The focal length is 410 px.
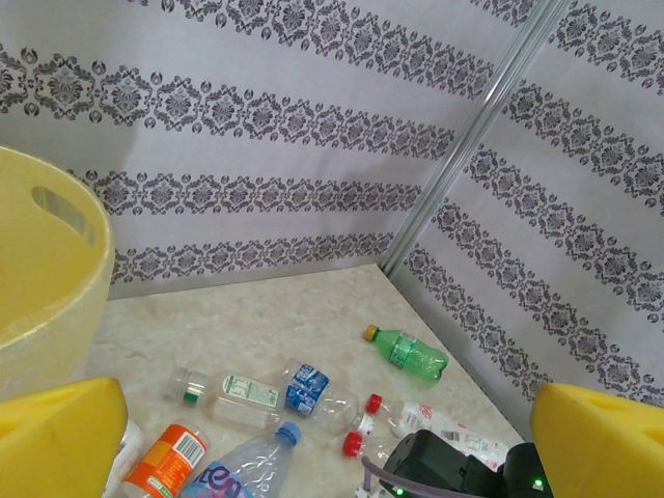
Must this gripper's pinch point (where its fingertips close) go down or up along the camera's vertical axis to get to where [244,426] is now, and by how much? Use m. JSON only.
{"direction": "down", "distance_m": 0.205}

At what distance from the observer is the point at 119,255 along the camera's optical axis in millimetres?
609

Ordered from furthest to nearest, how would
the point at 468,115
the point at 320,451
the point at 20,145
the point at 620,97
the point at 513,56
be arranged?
1. the point at 468,115
2. the point at 513,56
3. the point at 620,97
4. the point at 320,451
5. the point at 20,145

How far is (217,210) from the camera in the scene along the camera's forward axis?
2.128ft

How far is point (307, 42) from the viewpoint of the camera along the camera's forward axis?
0.534 meters

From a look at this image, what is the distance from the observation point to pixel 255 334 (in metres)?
0.712

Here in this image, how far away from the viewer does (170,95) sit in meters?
0.491

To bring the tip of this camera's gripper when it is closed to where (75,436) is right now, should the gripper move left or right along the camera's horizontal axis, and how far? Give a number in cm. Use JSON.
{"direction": "left", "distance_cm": 4.9}

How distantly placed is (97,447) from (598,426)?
0.322ft

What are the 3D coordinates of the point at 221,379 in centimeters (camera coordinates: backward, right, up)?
(-55.9, -14.2, -17.4)

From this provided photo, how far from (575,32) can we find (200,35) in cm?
61.2

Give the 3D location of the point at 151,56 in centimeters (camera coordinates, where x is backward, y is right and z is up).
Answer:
(-45.1, -19.3, 21.8)

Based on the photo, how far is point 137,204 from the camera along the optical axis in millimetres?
566

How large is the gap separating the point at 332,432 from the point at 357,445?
0.048 meters

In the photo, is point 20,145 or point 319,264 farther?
point 319,264

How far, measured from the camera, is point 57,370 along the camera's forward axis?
29.3 cm

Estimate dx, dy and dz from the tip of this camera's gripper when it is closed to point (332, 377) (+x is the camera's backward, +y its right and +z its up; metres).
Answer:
(-0.611, 0.012, -0.181)

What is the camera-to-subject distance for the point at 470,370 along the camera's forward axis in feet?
2.885

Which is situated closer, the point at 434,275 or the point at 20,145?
the point at 20,145

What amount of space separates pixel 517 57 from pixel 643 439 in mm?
837

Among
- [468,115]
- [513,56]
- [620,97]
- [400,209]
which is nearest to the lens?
[620,97]

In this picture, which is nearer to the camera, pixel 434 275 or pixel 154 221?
pixel 154 221

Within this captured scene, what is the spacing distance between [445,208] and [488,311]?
0.788 ft

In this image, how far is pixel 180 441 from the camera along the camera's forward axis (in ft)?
1.539

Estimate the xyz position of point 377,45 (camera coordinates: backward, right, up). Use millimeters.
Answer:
(-593, 76, 303)

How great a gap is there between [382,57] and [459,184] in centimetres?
36.0

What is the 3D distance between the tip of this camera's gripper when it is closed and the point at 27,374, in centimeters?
26.8
